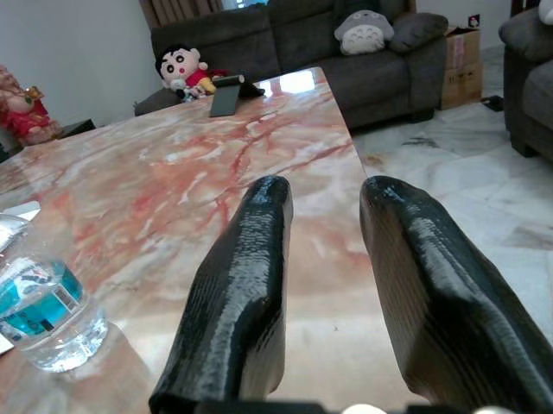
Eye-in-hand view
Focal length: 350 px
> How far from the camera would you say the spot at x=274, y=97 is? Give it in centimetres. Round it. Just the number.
69
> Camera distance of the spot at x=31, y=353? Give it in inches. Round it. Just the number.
9
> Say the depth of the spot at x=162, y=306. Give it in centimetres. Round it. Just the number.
27
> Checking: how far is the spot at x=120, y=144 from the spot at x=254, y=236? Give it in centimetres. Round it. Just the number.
74
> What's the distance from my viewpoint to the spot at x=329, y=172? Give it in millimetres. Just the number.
374
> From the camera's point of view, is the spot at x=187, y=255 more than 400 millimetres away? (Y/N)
N
